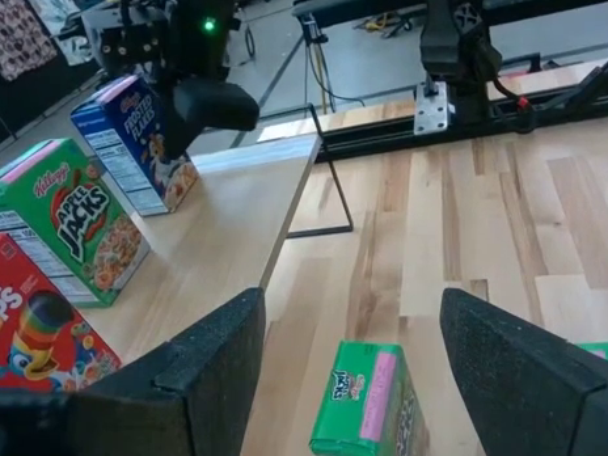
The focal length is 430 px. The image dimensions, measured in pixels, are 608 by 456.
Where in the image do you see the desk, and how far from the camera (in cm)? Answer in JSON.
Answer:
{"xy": [574, 216], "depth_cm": 44.8}

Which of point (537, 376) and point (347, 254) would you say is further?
point (347, 254)

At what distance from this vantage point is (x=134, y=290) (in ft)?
1.172

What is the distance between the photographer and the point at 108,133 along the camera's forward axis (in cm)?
38.3

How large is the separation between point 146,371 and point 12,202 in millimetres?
281

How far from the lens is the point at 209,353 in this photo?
71 mm

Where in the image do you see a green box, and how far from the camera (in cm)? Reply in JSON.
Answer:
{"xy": [361, 401], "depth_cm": 24.0}

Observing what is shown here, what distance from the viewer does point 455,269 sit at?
17.64 inches

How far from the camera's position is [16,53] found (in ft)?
16.456

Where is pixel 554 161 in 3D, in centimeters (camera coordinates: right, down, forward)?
(31.6, -8.3, 52.3)

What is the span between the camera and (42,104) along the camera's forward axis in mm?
5234

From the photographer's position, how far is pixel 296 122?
2.842 feet

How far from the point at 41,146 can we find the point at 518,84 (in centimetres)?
67.8

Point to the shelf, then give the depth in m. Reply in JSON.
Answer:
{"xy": [214, 235], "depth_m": 0.380}

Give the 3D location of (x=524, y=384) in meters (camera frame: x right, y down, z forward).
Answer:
(0.037, 0.026, 0.070)

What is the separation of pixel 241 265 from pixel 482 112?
451 millimetres

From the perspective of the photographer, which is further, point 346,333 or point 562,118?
point 562,118

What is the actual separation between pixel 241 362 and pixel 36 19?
667.7 cm

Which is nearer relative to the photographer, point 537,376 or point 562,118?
point 537,376

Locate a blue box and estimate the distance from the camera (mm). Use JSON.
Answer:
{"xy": [135, 136], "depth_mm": 399}

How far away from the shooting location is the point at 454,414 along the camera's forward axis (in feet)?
1.102
